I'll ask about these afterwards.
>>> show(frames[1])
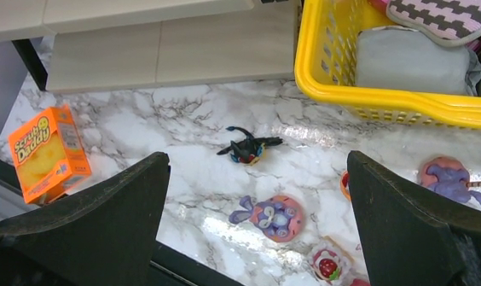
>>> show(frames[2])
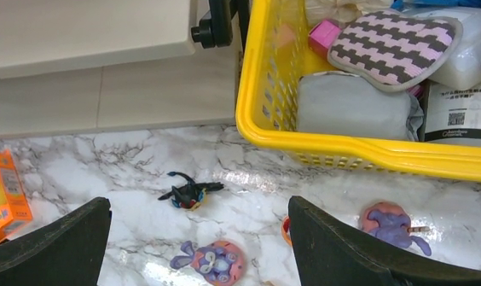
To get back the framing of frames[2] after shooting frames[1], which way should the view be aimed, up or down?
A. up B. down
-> A.
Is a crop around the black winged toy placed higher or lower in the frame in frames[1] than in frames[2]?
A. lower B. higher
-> B.
